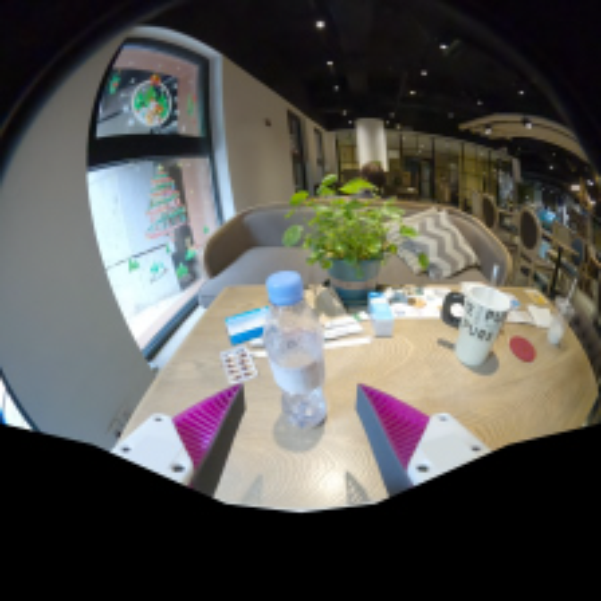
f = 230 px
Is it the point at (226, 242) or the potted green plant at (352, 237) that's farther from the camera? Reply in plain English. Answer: Checking the point at (226, 242) against the potted green plant at (352, 237), the farther from the camera turns out to be the point at (226, 242).
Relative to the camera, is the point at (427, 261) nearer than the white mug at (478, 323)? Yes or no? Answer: no
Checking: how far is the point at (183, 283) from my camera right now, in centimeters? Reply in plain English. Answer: From the lens, the point at (183, 283) is about 133.0 cm away.
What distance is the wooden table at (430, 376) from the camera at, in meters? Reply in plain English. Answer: The camera is separated from the wooden table at (430, 376) by 0.340 m.
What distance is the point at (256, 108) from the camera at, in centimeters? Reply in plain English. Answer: The point at (256, 108) has a depth from the camera of 183.6 cm.
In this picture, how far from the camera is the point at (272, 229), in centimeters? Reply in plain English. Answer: Along the camera's viewing axis, the point at (272, 229) is 157.7 cm out.
